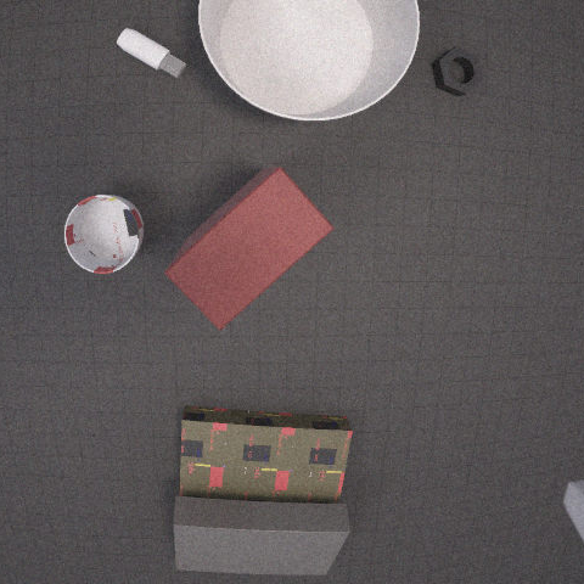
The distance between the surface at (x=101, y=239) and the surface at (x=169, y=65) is 5.2 in.
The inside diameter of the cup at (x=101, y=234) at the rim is 1.9 in.
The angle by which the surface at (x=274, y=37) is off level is 0°.
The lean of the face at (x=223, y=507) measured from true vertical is 25°.
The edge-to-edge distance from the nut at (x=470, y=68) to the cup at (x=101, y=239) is 9.2 in.
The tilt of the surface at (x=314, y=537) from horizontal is 23°.
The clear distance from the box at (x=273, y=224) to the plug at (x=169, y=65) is 3.5 in.
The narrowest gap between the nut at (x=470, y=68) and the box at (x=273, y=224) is 5.5 in.
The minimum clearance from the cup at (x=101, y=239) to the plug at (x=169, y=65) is 3.6 in.
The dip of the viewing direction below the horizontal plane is 75°.
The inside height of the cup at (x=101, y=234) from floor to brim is 1.2 in.
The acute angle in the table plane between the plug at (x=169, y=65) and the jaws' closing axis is 33°.
